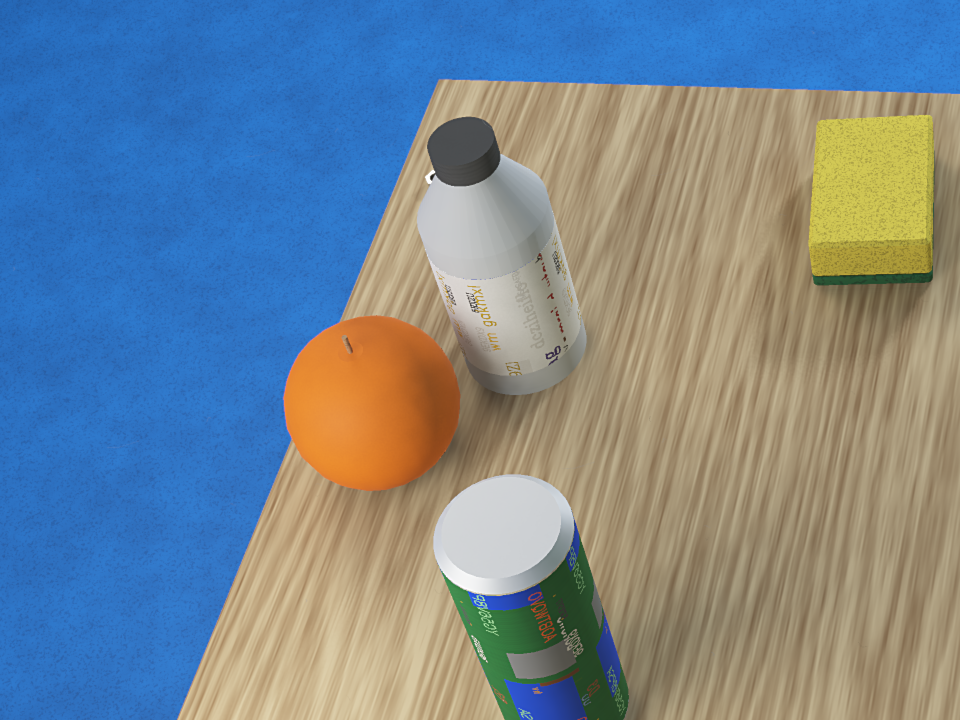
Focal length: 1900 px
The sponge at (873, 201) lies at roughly 35.4 inches from the camera.
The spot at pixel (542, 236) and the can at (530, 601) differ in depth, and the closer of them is the can at (530, 601).
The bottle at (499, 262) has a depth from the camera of 33.0 inches.
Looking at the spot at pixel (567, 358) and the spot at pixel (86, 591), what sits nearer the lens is the spot at pixel (567, 358).
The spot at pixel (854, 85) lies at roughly 75.3 inches from the camera.
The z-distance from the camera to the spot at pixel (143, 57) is 86.6 inches.
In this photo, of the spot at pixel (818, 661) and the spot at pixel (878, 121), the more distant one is the spot at pixel (878, 121).
